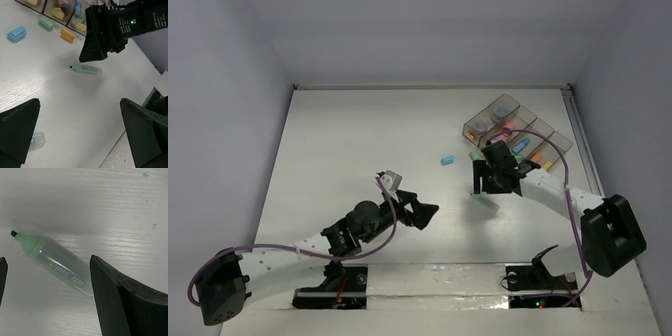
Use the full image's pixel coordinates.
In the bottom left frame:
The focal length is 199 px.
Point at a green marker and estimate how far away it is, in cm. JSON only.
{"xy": [54, 262], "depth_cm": 18.7}
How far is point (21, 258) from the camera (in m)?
0.20
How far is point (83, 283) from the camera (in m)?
0.20
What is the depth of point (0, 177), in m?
0.17
